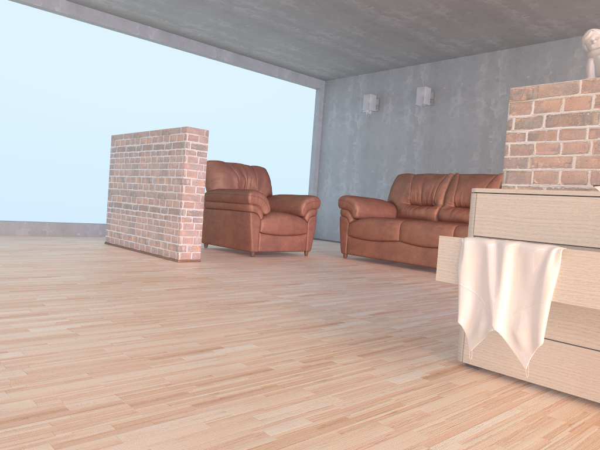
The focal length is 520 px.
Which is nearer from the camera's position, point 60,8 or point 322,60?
point 60,8

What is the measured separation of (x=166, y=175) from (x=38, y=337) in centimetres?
259

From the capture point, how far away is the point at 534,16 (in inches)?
195

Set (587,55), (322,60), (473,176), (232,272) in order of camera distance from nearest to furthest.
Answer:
1. (587,55)
2. (232,272)
3. (473,176)
4. (322,60)

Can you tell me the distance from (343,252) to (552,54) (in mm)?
3104

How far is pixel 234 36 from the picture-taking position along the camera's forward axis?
619cm

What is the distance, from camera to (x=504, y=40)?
18.6 feet

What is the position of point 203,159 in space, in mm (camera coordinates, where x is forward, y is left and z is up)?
(4135, 772, 520)

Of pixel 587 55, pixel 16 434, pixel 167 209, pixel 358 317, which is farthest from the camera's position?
pixel 167 209

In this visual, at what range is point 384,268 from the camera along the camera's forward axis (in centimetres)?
473

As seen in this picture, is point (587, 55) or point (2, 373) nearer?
point (2, 373)

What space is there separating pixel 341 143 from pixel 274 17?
105 inches

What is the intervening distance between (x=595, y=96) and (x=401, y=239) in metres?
2.98

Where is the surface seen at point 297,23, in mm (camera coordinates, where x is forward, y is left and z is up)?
(5600, 28, 2176)

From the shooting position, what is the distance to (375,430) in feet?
3.97

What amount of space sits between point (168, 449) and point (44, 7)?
5.54 m

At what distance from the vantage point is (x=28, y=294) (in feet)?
8.02

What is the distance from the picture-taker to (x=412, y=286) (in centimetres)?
368

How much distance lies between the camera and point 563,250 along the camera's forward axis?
134 cm

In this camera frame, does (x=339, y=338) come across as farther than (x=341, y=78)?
No

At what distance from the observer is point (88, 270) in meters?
3.31

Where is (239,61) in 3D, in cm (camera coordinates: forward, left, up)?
(697, 81, 219)

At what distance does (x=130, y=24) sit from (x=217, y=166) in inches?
81.6
